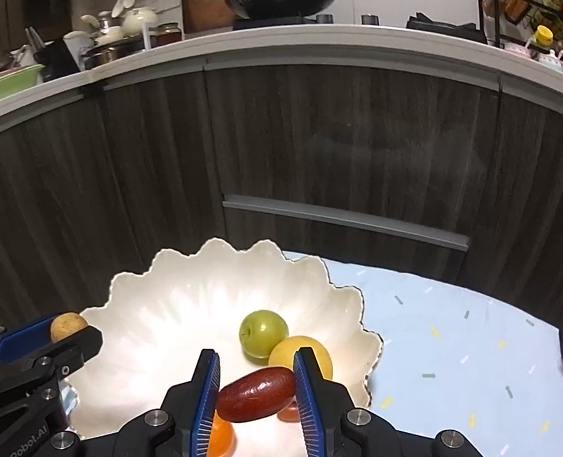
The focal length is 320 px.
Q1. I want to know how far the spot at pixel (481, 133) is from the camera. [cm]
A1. Around 48.3 cm

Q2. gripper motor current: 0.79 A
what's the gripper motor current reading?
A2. 0.79 A

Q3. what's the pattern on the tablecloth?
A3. It's light blue with small scattered dashes in yellow, white and grey-green.

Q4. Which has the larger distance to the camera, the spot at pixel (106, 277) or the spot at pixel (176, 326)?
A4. The spot at pixel (106, 277)

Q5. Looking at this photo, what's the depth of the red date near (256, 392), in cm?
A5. Around 10.3 cm

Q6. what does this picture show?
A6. A robot gripper holding a reddish-brown oval item above a scalloped white bowl of fruit in a kitchen.

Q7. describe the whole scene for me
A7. A gripper is holding a shiny reddish-brown oval item over a white scalloped bowl with a green fruit, a yellow one and an orange one in it. The bowl sits on a light blue patterned cloth. Behind it are dark wood-grain kitchen cabinets under a pale countertop with kitchenware on top.

